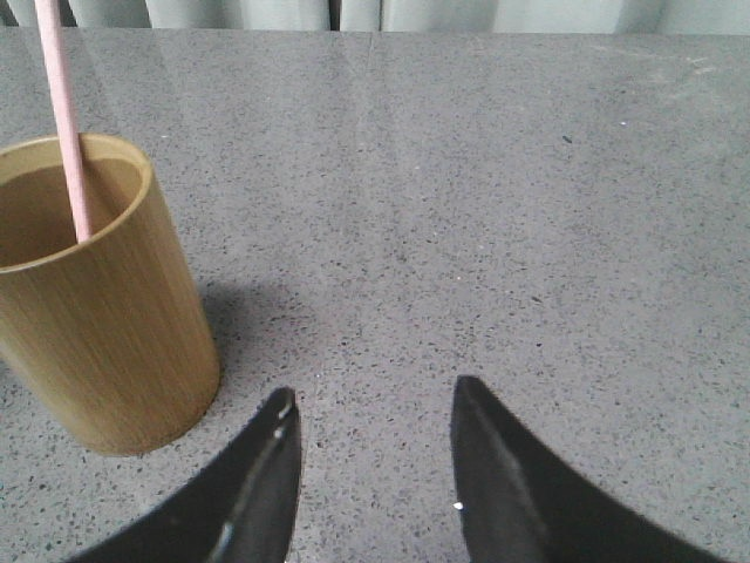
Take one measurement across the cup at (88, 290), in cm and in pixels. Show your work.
Physical size ≈ 14.6 cm
Endpoints: (39, 138), (140, 452)
Apparent size = sqrt((140 - 39)^2 + (452 - 138)^2) = 330 px
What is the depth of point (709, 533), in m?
0.248
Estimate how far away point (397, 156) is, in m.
0.445
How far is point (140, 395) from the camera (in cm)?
24.8
